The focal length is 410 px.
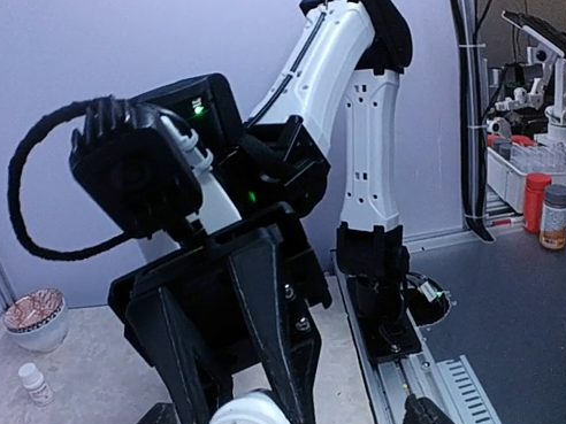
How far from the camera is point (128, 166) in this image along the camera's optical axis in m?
0.132

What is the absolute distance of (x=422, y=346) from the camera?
1.579 ft

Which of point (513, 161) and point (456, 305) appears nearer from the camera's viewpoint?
point (456, 305)

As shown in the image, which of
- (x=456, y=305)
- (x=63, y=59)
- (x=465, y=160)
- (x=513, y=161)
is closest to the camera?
(x=456, y=305)

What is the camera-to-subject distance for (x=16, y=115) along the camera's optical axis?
645 millimetres

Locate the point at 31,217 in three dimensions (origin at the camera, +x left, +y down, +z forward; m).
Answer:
(0.514, 0.010, 0.724)

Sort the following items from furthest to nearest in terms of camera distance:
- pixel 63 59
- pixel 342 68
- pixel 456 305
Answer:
pixel 63 59, pixel 456 305, pixel 342 68

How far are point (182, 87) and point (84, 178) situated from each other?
0.124 meters

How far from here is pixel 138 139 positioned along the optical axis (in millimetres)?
126

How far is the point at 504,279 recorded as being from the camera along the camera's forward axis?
57.2 cm

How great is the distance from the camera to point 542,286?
53.1 cm

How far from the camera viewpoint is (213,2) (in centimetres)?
59.6

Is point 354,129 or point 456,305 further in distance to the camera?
point 456,305

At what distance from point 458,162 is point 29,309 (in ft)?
2.724

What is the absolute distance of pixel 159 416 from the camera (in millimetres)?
84

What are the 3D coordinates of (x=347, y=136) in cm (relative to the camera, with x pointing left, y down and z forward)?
(-7.6, -8.9, 46.6)

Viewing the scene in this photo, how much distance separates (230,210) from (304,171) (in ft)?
0.377

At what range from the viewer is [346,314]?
58.3cm

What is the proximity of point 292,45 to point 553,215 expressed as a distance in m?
0.528

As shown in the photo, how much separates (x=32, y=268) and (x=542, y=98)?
144.0cm

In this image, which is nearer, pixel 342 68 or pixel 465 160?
pixel 342 68

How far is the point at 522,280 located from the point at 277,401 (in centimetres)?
57.7

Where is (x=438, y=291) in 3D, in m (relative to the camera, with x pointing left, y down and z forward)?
(-0.234, 0.119, 0.573)
